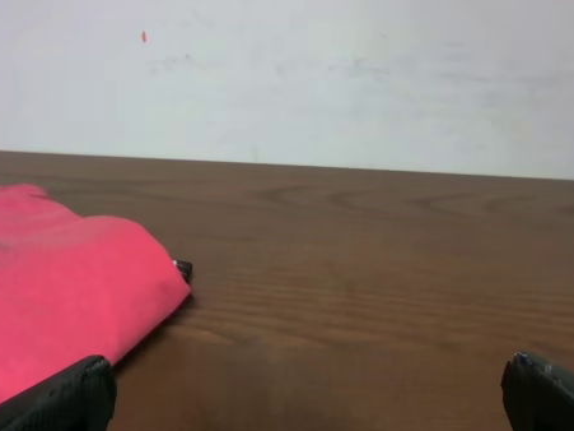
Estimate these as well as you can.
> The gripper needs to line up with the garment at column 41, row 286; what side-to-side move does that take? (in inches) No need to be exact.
Left by 7 in
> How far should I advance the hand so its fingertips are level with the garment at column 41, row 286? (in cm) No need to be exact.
~15 cm
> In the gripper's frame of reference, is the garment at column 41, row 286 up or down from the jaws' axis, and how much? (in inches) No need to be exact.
Down by 3 in
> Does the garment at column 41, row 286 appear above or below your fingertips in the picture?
Above
